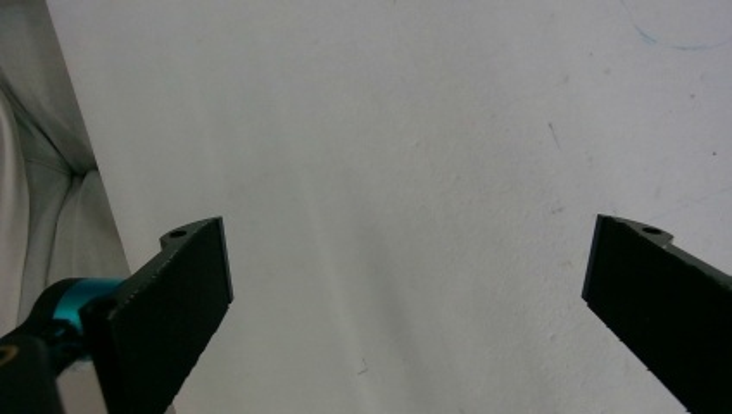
In this picture, how far from the camera is the spot at (353, 164), in metres? Number only.
Answer:
0.201
Depth check: which is nearer the camera, the spot at (50, 104) or the spot at (677, 169)?
Answer:
spot at (677, 169)
Give me the range from the camera to the spot at (589, 140). (Unit: metres) Number only.
Answer:
0.196
what is distance of the spot at (620, 273) to the camera
(Unit: metres) Number only.
Answer:
0.084
Calculate the distance from the spot at (50, 104) to the spot at (353, 164). (Unit: metres) Number only.
Answer:
0.328
Estimate the distance from the camera to the spot at (553, 252). (Unit: metres) Number only.
Answer:
0.192
Is the spot at (285, 173) at less than 0.081m from the camera?
Answer:
no
